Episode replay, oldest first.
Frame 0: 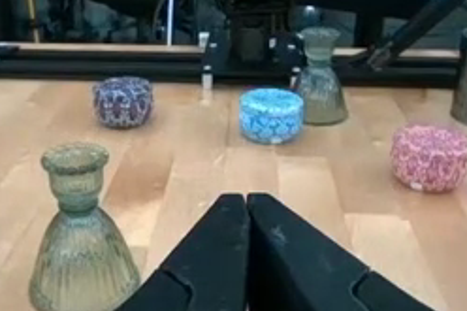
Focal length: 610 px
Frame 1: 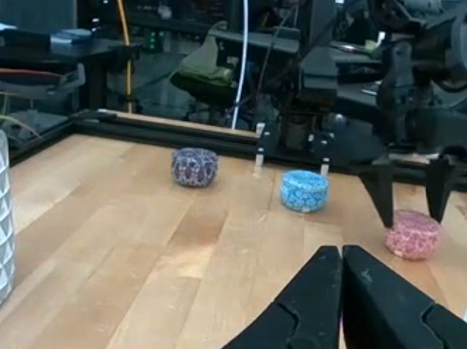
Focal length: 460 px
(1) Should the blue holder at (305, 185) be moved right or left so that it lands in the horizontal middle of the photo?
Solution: Left
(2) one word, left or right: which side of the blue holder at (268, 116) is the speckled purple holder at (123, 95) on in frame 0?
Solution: Left
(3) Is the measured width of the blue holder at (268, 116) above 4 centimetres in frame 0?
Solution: Yes
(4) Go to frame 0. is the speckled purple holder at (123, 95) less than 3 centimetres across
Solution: No
